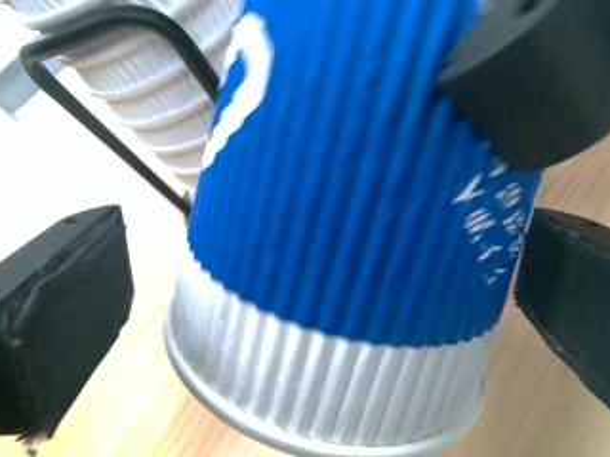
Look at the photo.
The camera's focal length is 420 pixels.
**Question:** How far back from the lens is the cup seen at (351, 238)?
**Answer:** 6.0 cm, roughly.

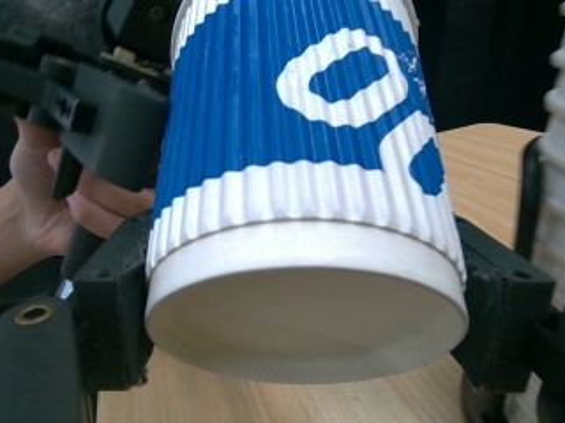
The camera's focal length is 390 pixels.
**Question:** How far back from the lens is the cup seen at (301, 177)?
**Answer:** 5.8 cm, roughly.

